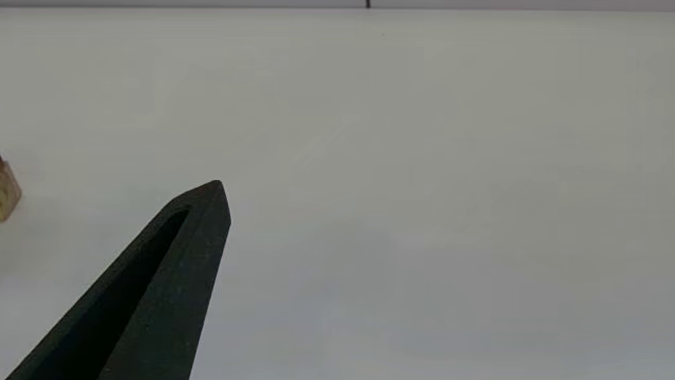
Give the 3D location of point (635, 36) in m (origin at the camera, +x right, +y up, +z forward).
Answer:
(0.279, 0.144, 0.611)

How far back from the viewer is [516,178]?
455 millimetres

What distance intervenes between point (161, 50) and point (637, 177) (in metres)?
0.434

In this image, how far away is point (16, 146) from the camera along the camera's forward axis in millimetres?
539

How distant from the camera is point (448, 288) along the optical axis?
14.92 inches

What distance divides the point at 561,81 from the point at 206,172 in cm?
29.5

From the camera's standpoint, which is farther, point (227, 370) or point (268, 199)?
point (268, 199)

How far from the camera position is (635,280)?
37.0cm

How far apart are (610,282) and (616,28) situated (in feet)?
1.134

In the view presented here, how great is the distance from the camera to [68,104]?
1.920ft

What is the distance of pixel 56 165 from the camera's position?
0.513 metres

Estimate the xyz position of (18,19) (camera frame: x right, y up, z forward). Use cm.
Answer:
(-31.6, 16.9, 73.6)

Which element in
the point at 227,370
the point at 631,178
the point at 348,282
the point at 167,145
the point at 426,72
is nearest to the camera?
the point at 227,370

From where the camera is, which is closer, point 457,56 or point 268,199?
point 268,199

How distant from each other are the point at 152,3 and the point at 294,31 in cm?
16.5

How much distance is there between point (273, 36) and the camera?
0.661 metres

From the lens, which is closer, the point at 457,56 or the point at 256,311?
the point at 256,311

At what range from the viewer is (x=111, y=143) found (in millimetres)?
533

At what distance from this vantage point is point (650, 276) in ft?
1.219

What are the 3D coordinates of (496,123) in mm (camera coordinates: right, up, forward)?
(123, 51, 513)

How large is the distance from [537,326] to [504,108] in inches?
8.88

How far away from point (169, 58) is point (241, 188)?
0.719 feet

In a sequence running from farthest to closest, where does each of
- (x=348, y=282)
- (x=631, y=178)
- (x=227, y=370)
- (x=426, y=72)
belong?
(x=426, y=72) > (x=631, y=178) > (x=348, y=282) > (x=227, y=370)
